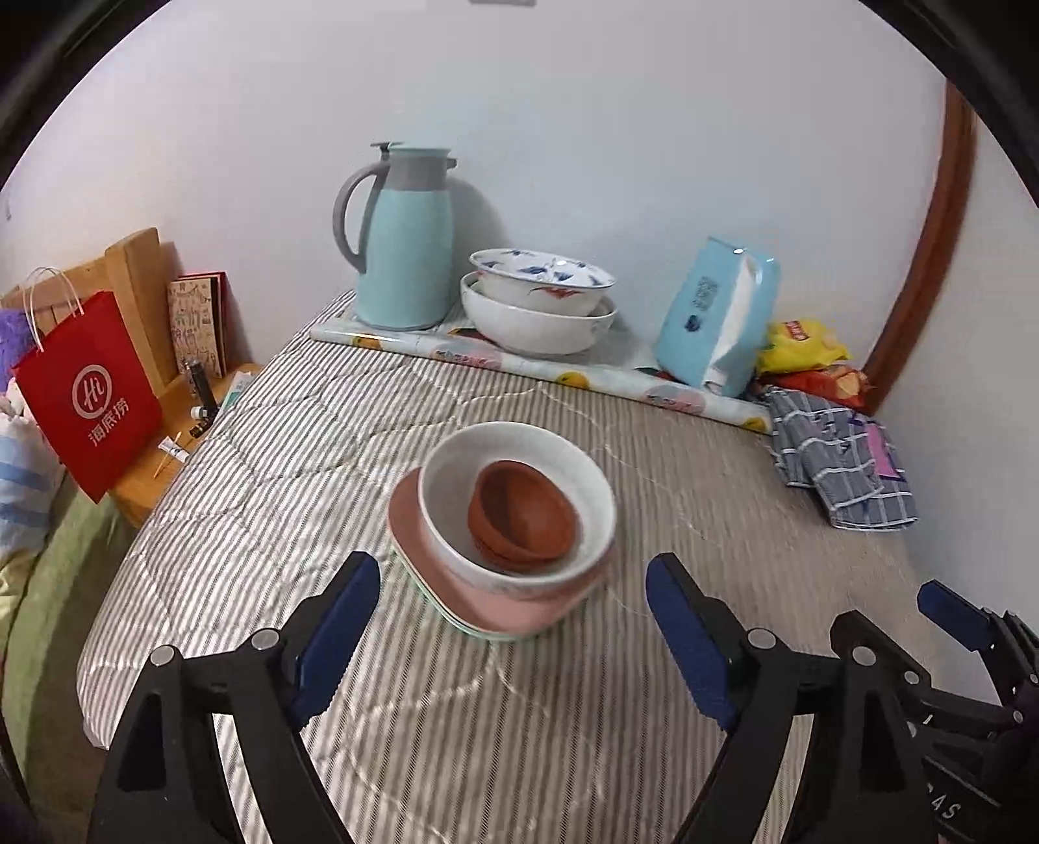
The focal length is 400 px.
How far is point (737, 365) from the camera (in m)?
0.417
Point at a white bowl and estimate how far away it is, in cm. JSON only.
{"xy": [449, 472], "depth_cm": 24.9}
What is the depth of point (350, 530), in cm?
28.6
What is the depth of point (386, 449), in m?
0.350
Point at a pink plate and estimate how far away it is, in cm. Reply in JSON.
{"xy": [481, 611], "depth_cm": 22.6}
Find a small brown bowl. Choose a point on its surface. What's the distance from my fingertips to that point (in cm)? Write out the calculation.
Where the fingertips would meet: at (512, 555), depth ≈ 13.1 cm
Small brown bowl: at (521, 520), depth ≈ 26.0 cm
Forward = object depth - fingertip depth = 26.0 - 13.1 = 12.9 cm
Right of the fingertips ≈ 0.5 cm
Down from the fingertips ≈ 1.0 cm
Total distance = √(forward² + right² + down²) = √(12.9² + 0.5² + 1.0²) = 12.9 cm
